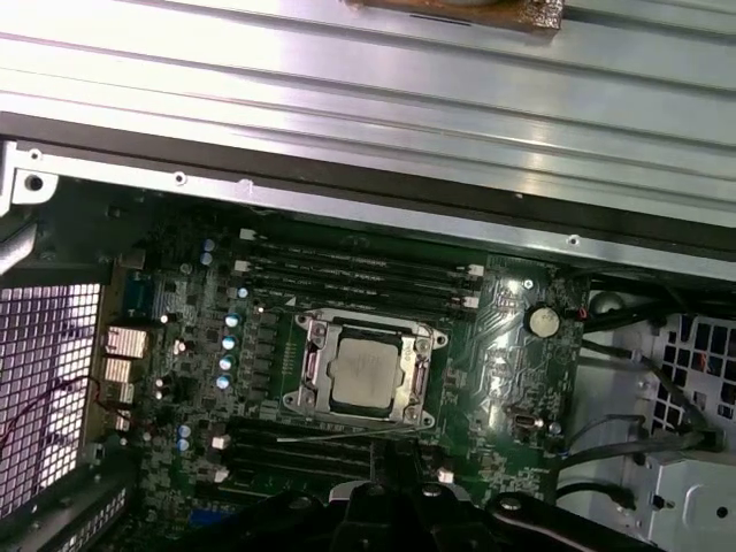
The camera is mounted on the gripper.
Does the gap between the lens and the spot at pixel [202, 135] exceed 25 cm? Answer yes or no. no
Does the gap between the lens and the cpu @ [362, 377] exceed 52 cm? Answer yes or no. no
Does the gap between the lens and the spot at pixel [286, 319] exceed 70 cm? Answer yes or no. no
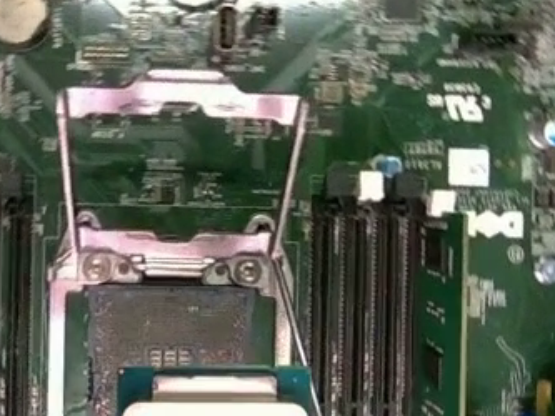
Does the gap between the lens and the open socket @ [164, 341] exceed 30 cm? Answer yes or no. no
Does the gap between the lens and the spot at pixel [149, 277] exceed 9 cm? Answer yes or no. yes
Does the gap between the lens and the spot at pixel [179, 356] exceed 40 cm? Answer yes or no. no
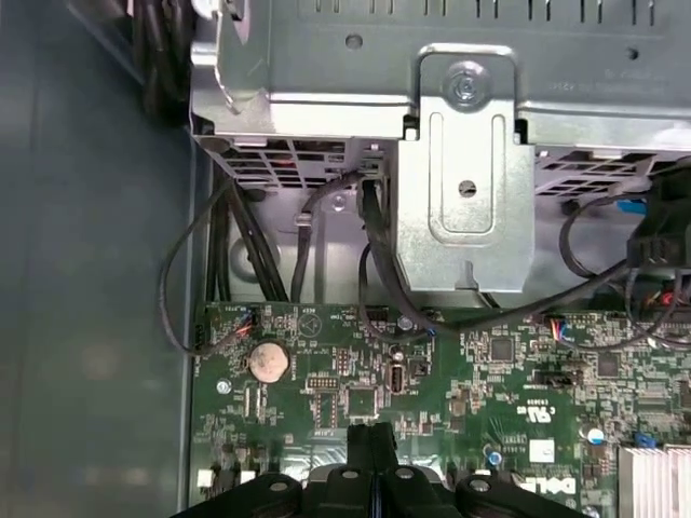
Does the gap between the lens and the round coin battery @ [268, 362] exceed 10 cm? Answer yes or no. yes
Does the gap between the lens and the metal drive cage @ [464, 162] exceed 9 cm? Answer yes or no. yes
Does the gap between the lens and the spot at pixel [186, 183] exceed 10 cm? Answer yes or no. yes
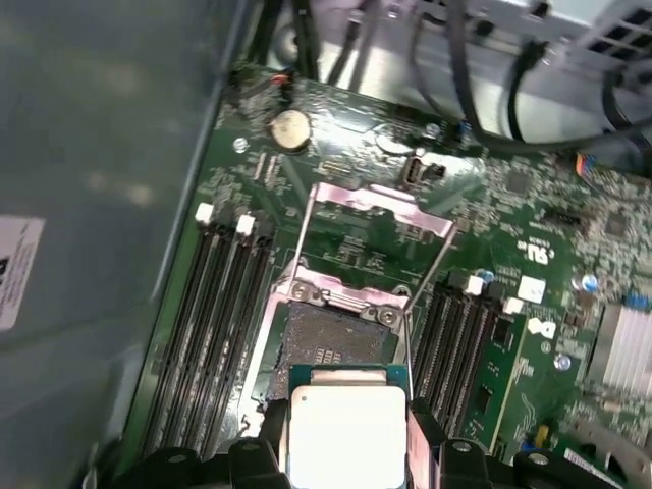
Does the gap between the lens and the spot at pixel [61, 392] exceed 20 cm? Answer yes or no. no
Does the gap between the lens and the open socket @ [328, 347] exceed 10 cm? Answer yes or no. yes
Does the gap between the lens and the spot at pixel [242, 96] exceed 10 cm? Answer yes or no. yes
